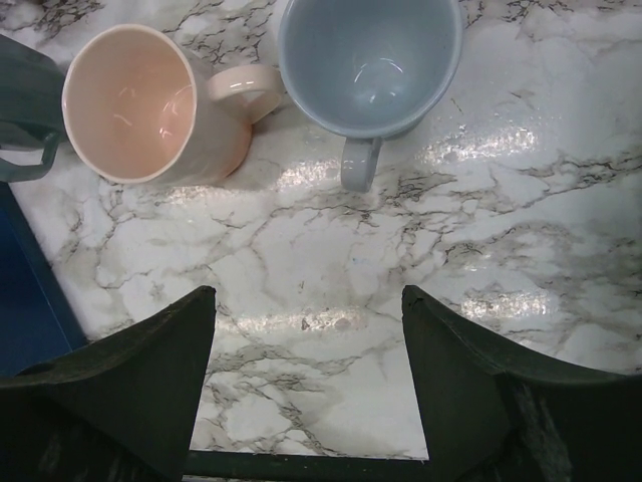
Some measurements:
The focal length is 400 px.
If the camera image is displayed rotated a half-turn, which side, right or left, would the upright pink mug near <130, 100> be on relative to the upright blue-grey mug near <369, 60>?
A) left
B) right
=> B)
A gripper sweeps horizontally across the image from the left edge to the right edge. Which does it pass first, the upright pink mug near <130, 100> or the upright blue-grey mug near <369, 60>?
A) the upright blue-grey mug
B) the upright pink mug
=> B)
